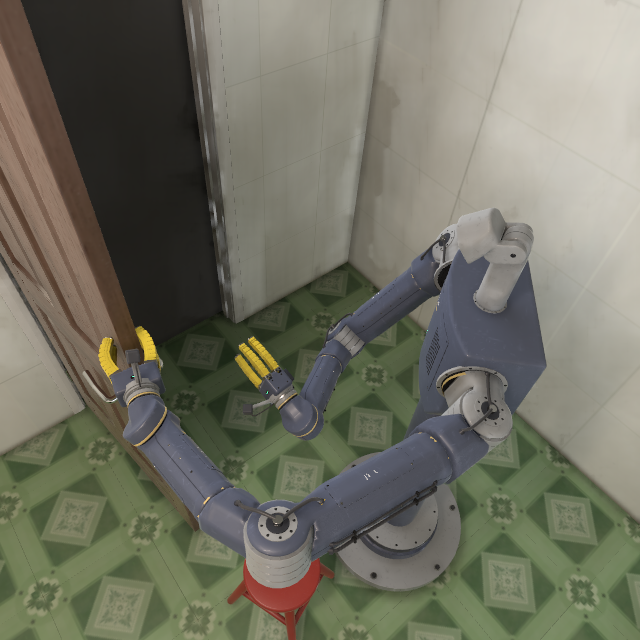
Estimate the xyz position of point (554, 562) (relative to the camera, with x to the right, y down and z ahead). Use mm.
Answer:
(921, 952, 2129)

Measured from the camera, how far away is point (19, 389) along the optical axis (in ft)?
6.845

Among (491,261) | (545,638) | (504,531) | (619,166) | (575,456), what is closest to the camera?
(491,261)

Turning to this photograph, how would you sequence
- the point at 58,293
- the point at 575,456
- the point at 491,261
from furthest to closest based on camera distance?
the point at 575,456
the point at 58,293
the point at 491,261

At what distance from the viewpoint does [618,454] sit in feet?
7.055

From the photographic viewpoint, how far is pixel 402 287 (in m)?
1.422

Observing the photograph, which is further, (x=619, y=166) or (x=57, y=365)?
(x=57, y=365)

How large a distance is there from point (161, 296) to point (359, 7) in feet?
4.643

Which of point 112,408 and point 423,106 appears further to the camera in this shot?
point 423,106

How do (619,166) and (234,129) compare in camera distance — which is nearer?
(619,166)

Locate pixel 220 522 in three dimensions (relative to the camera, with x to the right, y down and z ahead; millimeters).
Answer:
(-153, 312, 835)

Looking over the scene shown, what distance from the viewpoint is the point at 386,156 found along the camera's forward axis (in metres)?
2.393

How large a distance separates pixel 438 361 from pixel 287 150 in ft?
4.367

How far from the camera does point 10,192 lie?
111.1 centimetres

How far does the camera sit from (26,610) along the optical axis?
192.3cm

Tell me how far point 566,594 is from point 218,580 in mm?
1317

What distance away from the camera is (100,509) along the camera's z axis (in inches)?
84.75

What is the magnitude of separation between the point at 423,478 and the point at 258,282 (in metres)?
1.853

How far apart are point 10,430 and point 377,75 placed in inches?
81.63

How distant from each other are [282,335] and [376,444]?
72.7cm

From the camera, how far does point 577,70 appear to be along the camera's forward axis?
156.8 cm

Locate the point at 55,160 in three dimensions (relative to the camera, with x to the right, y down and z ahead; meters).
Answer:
(-0.379, -0.228, 0.777)

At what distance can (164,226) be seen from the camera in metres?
2.179
